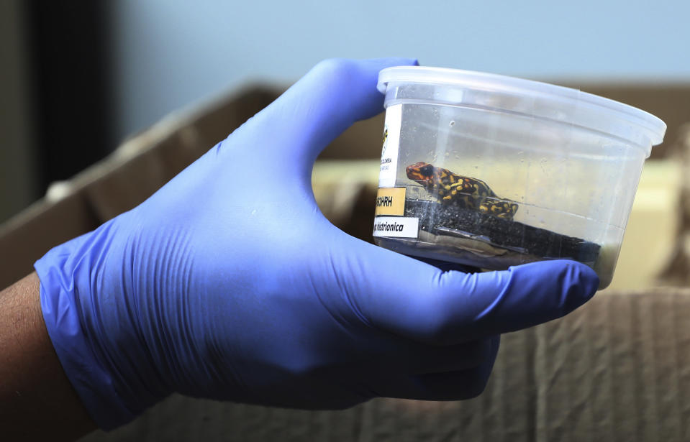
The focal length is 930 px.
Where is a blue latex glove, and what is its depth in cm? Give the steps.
Position in the image: (277, 283)
Edges: (44, 287), (596, 279)
Apparent size = sqrt((596 - 44)**2 + (287 - 279)**2) = 552 px
Physical size ~ 22.2 cm
Distance = focal length * physical size / apparent size = 930 * 22.2 / 552 = 37.4 cm
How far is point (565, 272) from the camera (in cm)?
33.5
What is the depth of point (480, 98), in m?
0.337
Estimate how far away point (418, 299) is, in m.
0.339
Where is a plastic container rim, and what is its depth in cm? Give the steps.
Position in the image: (519, 90)
Edges: (381, 70), (664, 124)
Apparent size = sqrt((664 - 381)**2 + (124 - 70)**2) = 288 px
Physical size ~ 10.5 cm
Distance = focal length * physical size / apparent size = 930 * 10.5 / 288 = 33.9 cm
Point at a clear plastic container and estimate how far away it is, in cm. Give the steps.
Position in the image: (507, 169)
Edges: (382, 157), (637, 182)
Apparent size = sqrt((637 - 382)**2 + (182 - 157)**2) = 256 px
Physical size ~ 9.4 cm
Distance = focal length * physical size / apparent size = 930 * 9.4 / 256 = 34.1 cm
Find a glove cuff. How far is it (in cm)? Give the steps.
Position in the image: (75, 331)
Edges: (54, 248), (107, 429)
Apparent size = sqrt((107 - 54)**2 + (429 - 248)**2) = 189 px
Physical size ~ 7.9 cm
Distance = focal length * physical size / apparent size = 930 * 7.9 / 189 = 38.9 cm
